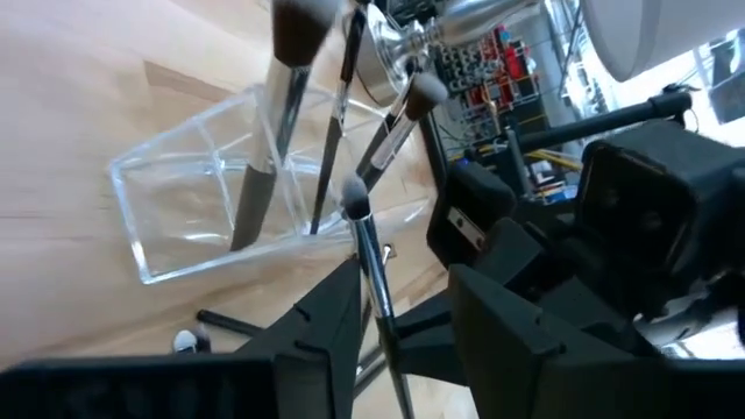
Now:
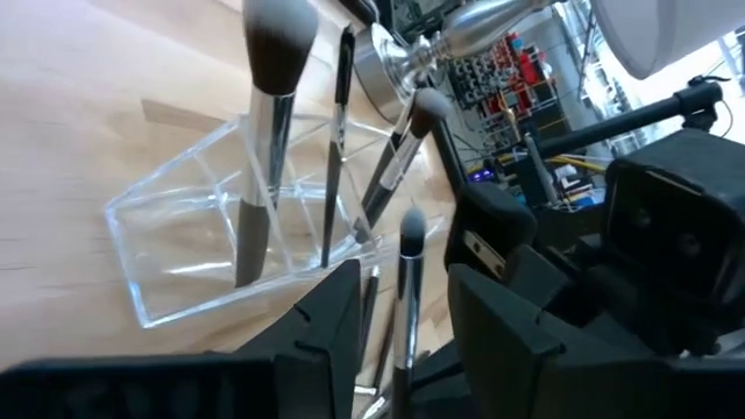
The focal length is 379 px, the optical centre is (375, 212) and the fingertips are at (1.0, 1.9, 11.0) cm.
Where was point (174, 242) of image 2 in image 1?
[174, 205]
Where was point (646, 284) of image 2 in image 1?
[611, 256]
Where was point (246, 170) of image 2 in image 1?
[255, 138]
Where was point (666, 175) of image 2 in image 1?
[636, 156]
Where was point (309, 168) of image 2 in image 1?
[302, 142]
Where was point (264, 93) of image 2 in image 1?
[283, 65]
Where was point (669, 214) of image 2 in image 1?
[636, 194]
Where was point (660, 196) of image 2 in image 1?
[629, 178]
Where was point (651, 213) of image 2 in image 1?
[619, 193]
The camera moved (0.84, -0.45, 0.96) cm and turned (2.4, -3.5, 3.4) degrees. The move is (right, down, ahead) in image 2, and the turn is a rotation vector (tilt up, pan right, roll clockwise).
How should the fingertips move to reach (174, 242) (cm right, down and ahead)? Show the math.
Same point in image 1: (174, 205)
Lens distortion: small
With the camera's turn undone = (174, 205) rotated by (-2.4, 3.5, -3.4) degrees = (203, 232)
Shift in x = 203 − 174 = 29 px
Pixels from centre = 203 − 375 = -172 px
Depth = (focal length × move right − pixels from centre × move ahead) / shift = (379 × 0.84 − (-172) × 0.96) / 29 = (318.36 − (-165.12)) / 29 = 483.48 / 29 = 16.7 cm
Right of the camera = (x − centre x) × depth / focal length = (174 − 375) × 16.7 / 379 = -8.9 cm
Down from the camera = (y − centre y) × depth / focal length = (242 − 212) × 16.7 / 379 = 1.3 cm
Offset = (right, down, depth) − fingertips = (-8.9, 1.3, 16.7) − (1.0, 1.9, 11.0) = (-9.9, -0.6, 5.7) cm
Between the fingers? no
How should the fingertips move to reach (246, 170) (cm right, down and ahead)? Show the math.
Same point in image 1: (255, 138)
Lens distortion: small
With the camera's turn undone = (255, 138) rotated by (-2.4, 3.5, -3.4) degrees = (277, 162)
Shift in x = 277 − 246 = 31 px
Pixels from centre = 277 − 375 = -98 px
Depth = (focal length × move right − pixels from centre × move ahead) / shift = (379 × 0.84 − (-98) × 0.96) / 31 = (318.36 − (-94.08)) / 31 = 412.44 / 31 = 13.3 cm
Right of the camera = (x − centre x) × depth / focal length = (246 − 375) × 13.3 / 379 = -4.5 cm
Down from the camera = (y − centre y) × depth / focal length = (170 − 212) × 13.3 / 379 = -1.5 cm
Offset = (right, down, depth) − fingertips = (-4.5, -1.5, 13.3) − (1.0, 1.9, 11.0) = (-5.5, -3.4, 2.3) cm
Between the fingers? no
